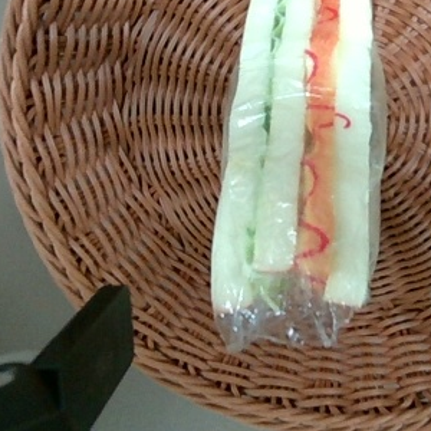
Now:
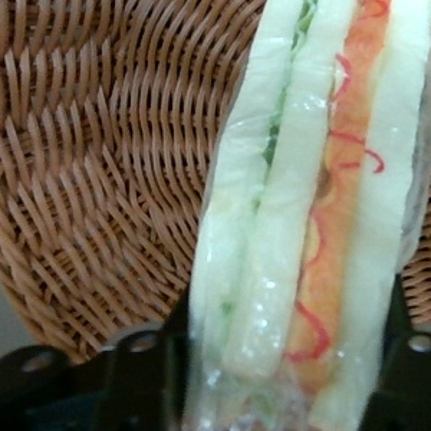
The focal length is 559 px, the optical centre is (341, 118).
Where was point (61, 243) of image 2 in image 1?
[90, 226]
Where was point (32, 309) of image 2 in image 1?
[72, 278]
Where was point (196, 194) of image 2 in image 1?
[196, 181]
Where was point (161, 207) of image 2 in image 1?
[169, 195]
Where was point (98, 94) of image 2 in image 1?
[113, 105]
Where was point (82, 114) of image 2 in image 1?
[101, 122]
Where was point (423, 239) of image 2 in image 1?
[383, 201]
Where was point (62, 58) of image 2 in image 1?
[84, 77]
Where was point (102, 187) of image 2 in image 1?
[120, 181]
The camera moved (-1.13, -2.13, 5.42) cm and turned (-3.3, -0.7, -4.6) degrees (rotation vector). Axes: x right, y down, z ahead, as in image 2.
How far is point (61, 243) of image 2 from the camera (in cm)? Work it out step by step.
Match in image 1: (90, 226)
Lens distortion: small
Corrected for the turn = (90, 226) rotated by (3.3, 0.7, 4.6) degrees = (94, 173)
Disparity in y = 173 − 243 = -70 px
Pixels from centre = 173 − 118 = 55 px
Depth = (focal length × move down − pixels from centre × move ahead) / disparity = (559 × (-2.13) − 55 × 5.42) / (-70) = (-1190.67 − 298.1) / (-70) = -1488.77 / (-70) = 21.3 cm
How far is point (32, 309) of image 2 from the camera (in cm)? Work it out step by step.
Match in image 1: (72, 278)
Lens distortion: small
Corrected for the turn = (72, 278) rotated by (3.3, 0.7, 4.6) degrees = (73, 222)
Disparity in y = 222 − 309 = -87 px
Pixels from centre = 222 − 118 = 104 px
Depth = (focal length × move down − pixels from centre × move ahead) / disparity = (559 × (-2.13) − 104 × 5.42) / (-87) = (-1190.67 − 563.68) / (-87) = -1754.35 / (-87) = 20.2 cm
